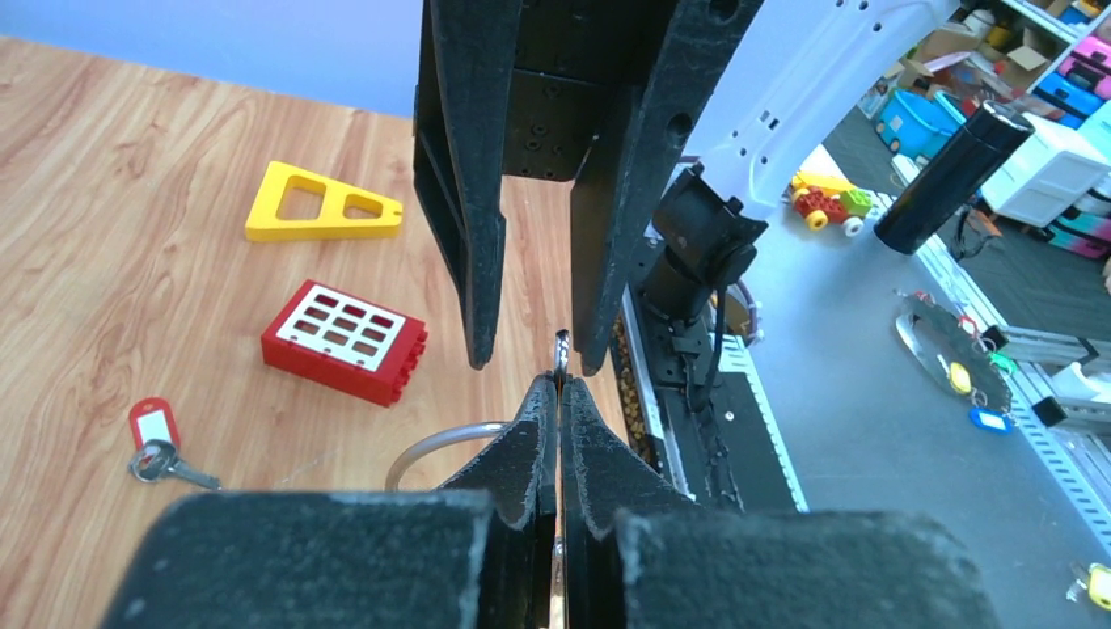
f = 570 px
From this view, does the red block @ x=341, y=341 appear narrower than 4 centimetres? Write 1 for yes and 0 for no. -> 0
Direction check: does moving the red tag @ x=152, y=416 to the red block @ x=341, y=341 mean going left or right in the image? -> right
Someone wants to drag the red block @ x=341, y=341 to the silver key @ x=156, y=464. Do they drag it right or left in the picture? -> left
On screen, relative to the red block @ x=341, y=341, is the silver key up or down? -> down
